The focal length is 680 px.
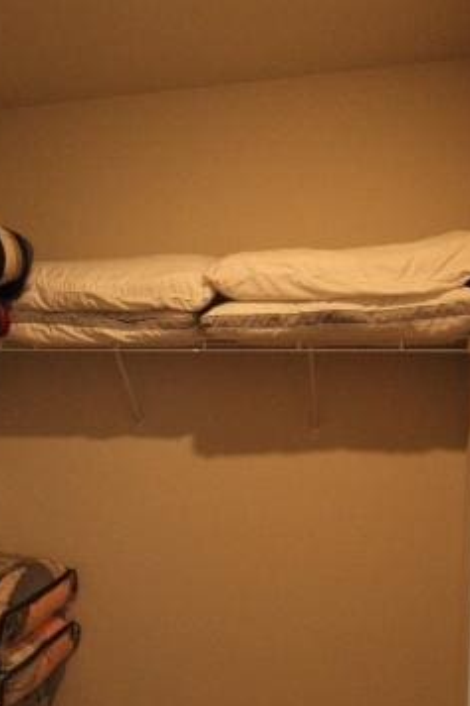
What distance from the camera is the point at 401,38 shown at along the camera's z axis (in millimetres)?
2265

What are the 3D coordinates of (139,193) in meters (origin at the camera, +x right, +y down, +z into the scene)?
(-0.35, -0.55, 2.50)

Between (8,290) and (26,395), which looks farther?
(26,395)

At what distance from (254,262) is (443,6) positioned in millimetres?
895

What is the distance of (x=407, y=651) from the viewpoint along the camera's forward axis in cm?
208

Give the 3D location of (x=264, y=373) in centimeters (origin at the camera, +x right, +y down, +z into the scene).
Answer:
(9, 8, 228)

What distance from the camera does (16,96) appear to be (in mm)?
2584

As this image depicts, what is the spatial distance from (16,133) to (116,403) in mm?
1126

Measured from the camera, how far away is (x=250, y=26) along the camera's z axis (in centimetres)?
220

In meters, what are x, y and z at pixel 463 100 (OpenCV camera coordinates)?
(0.69, -0.76, 2.33)

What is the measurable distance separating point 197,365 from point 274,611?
0.85m

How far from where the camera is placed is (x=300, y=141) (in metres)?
2.42

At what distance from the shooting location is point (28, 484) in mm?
2405

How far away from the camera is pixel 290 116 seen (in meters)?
2.44

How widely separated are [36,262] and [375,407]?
46.9 inches

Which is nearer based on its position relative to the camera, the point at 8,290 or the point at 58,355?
the point at 8,290

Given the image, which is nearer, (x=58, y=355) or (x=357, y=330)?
(x=357, y=330)

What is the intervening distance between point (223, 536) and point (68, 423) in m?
0.69

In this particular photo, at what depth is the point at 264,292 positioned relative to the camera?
1.92 m

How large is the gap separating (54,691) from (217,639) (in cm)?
63

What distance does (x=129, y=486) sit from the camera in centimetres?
232
